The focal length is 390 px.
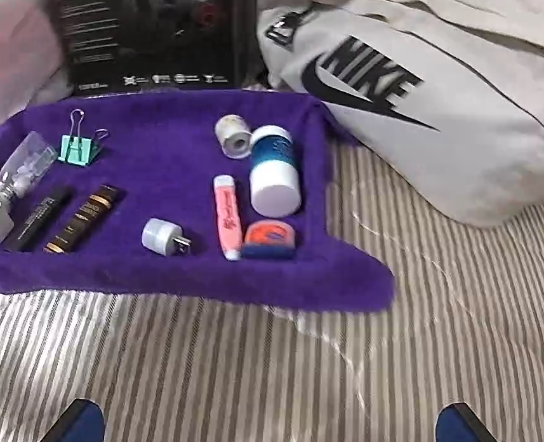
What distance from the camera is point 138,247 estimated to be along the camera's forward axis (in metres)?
0.28

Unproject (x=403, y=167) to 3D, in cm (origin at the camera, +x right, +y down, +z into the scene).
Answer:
(11.2, -4.8, 32.1)

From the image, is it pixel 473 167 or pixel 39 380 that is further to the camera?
pixel 473 167

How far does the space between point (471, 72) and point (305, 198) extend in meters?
0.16

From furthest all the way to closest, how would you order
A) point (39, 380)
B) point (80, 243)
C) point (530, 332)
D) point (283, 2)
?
1. point (283, 2)
2. point (80, 243)
3. point (530, 332)
4. point (39, 380)

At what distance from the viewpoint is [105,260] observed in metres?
0.23

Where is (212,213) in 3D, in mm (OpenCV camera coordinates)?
(-46, -7, 301)

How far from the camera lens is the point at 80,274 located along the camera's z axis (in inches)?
9.44

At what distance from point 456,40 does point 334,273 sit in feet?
0.66

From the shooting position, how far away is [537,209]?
0.33 m

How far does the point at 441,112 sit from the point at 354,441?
0.762 feet

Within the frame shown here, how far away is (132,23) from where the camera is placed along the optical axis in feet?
1.23

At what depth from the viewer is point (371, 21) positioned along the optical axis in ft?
0.99

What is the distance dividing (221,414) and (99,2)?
41.8 centimetres

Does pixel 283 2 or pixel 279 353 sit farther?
pixel 283 2

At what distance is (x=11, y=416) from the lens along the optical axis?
191 mm

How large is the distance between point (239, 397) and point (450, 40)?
293 millimetres

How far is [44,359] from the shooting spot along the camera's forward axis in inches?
8.71

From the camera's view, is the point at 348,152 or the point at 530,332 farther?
the point at 348,152

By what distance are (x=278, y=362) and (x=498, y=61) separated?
260mm

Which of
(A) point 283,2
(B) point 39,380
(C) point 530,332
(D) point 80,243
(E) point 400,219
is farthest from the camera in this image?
(A) point 283,2

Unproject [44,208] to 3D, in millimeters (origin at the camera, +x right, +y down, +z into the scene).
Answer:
(-193, -18, 294)

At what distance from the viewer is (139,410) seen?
203 millimetres
